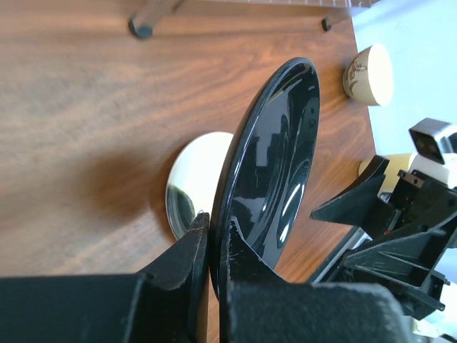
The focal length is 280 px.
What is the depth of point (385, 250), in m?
0.275
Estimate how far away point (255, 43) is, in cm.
39.6
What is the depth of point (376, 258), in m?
0.279
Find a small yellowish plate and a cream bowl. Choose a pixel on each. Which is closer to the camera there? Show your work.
Small yellowish plate: at (196, 182), depth ~ 32.4 cm
Cream bowl: at (371, 73), depth ~ 50.8 cm
Comparison: 32.4 < 50.8
Answer: small yellowish plate
